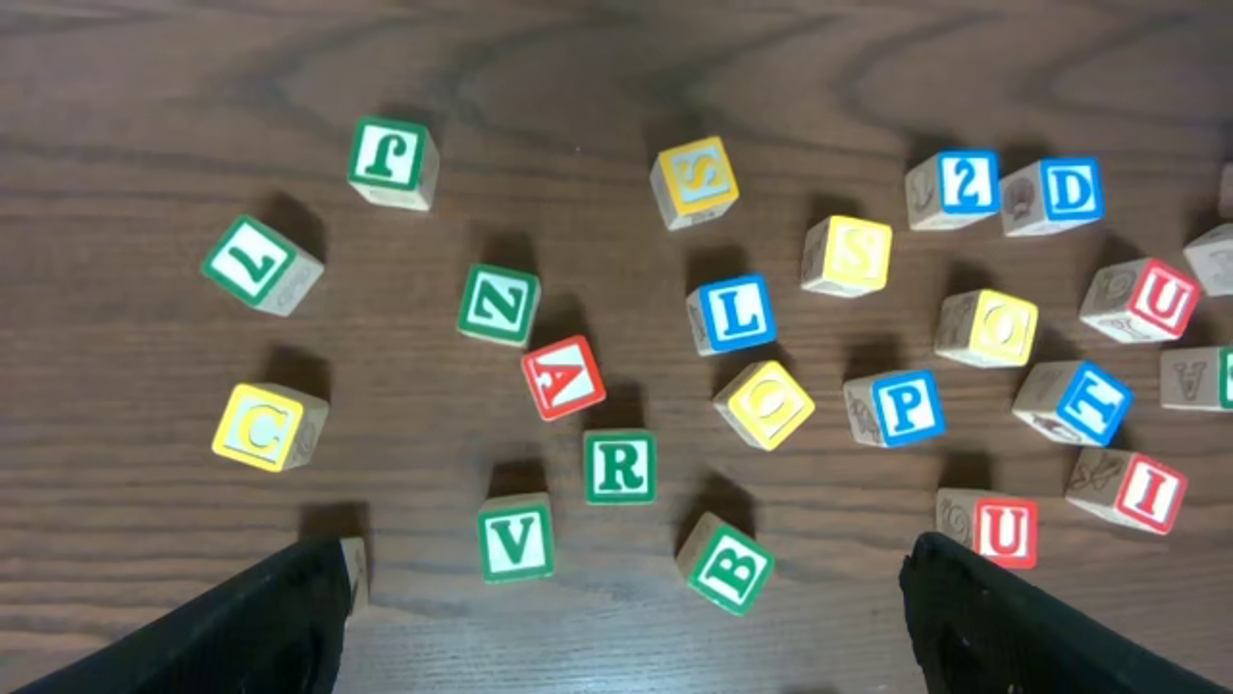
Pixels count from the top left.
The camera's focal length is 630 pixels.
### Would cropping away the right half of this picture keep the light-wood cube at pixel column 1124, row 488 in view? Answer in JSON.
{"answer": "no"}

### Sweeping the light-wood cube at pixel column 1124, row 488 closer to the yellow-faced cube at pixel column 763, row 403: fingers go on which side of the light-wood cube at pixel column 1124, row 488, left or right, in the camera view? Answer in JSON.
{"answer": "right"}

